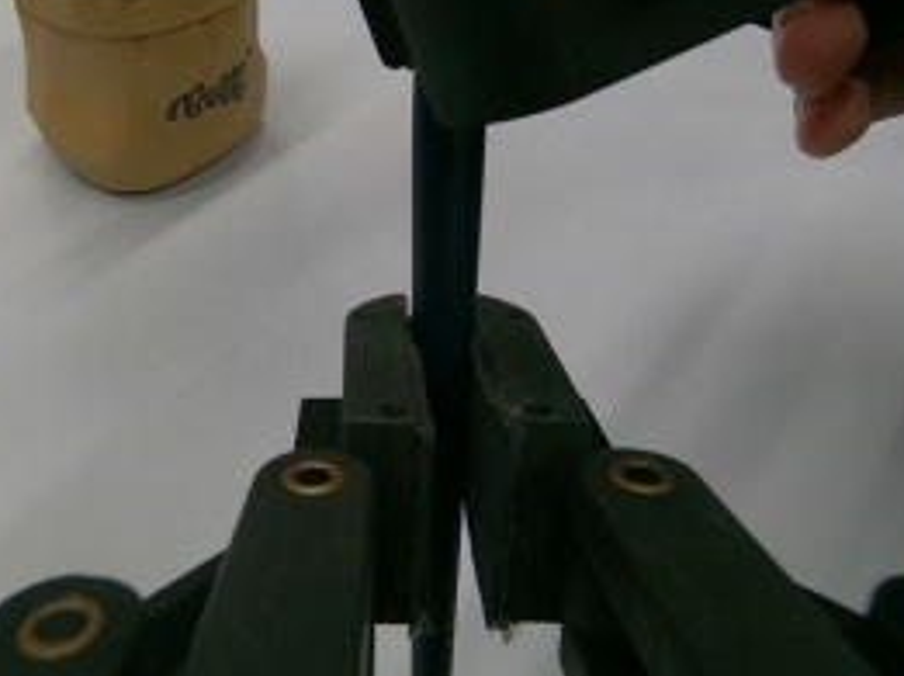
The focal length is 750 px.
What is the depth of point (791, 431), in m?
0.22
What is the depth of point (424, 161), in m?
0.07
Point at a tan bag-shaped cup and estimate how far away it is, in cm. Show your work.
Pixel: (143, 64)
Opposite edges: (25, 52), (257, 37)
Size in pixels = √((257 - 25)² + (52 - 37)²) = 232 px
Real size ≈ 7.4 cm
Depth = focal length · real size / size in pixels = 750 · 7.4 / 232 = 23.9 cm
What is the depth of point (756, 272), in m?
0.26
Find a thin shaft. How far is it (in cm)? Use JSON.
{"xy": [445, 147], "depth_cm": 7.2}
